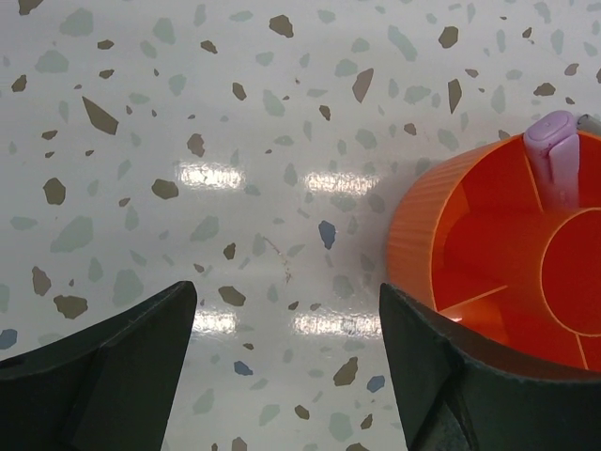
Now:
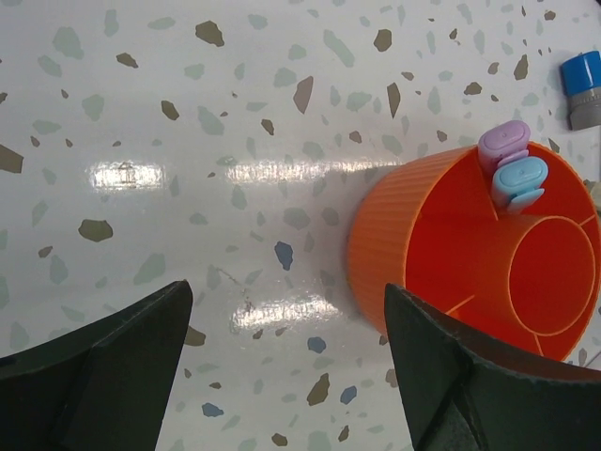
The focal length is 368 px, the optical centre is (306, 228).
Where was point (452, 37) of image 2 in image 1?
[525, 35]
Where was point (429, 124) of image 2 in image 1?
[491, 122]
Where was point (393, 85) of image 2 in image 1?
[455, 81]
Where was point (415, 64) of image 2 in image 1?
[481, 61]
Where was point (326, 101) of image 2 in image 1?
[384, 93]
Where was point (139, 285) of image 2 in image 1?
[194, 242]
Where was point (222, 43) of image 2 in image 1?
[291, 35]
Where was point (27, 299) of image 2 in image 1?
[105, 239]
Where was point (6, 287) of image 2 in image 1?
[91, 227]
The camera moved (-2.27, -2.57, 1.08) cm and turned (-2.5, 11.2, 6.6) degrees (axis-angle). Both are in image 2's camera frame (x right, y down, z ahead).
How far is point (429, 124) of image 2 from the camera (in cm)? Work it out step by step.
Same point in image 1: (491, 122)
Lens distortion: small
Corrected for the turn = (491, 122) rotated by (2.5, -11.2, -6.6) degrees = (397, 97)
Disparity in x = 397 - 429 = -32 px
Pixels from centre = 397 - 306 = 91 px
Depth = (focal length × move right - pixels from centre × move ahead) / disparity = (368 × (-2.27) - 91 × 1.08) / (-32) = (-835.36 - 98.28) / (-32) = -933.64 / (-32) = 29.2 cm
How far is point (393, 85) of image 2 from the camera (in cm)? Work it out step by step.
Same point in image 1: (455, 81)
Lens distortion: small
Corrected for the turn = (455, 81) rotated by (2.5, -11.2, -6.6) degrees = (361, 59)
Disparity in x = 361 - 393 = -32 px
Pixels from centre = 361 - 306 = 55 px
Depth = (focal length × move right - pixels from centre × move ahead) / disparity = (368 × (-2.27) - 55 × 1.08) / (-32) = (-835.36 - 59.4) / (-32) = -894.76 / (-32) = 28.0 cm
